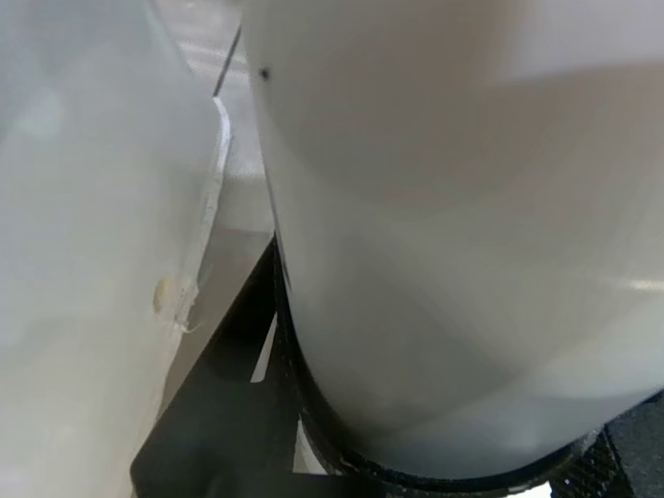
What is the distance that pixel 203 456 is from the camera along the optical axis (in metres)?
0.071

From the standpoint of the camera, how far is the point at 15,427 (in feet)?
0.622

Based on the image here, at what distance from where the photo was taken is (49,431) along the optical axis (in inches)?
7.94

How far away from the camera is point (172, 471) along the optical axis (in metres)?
0.070

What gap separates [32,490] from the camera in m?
0.195

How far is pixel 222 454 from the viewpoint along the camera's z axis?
72 mm

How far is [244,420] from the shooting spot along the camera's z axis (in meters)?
0.076

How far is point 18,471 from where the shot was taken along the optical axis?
19.0 centimetres

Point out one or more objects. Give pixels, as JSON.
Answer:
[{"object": "white bottle", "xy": [496, 214]}]
